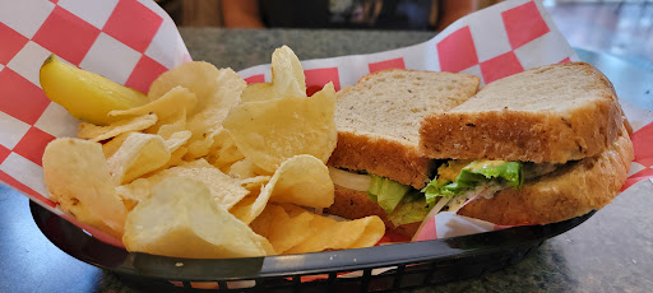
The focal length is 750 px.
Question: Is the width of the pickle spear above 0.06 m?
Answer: No.

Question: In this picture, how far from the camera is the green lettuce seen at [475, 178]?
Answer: It's 0.338 m away.

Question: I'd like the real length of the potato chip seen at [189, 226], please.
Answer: About 0.060 m.

